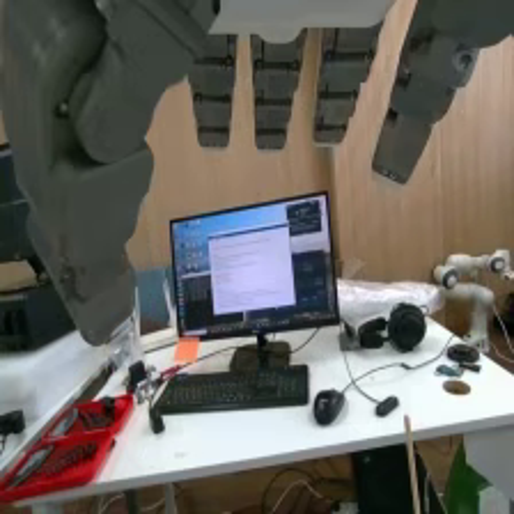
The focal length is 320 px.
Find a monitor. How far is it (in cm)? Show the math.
Position in the image: (255, 269)
Opposite edges: (176, 283), (333, 264)
Size in pixels = sqrt((333 - 176)^2 + (283 - 264)^2) = 158 px
Physical size: about 52.6 cm
Depth = focal length * physical size / size in pixels = 320 * 52.6 / 158 = 106.5 cm
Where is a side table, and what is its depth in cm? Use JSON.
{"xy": [242, 441], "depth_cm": 72.2}
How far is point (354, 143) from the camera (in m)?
2.42
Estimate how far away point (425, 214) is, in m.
2.45
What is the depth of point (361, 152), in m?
2.42
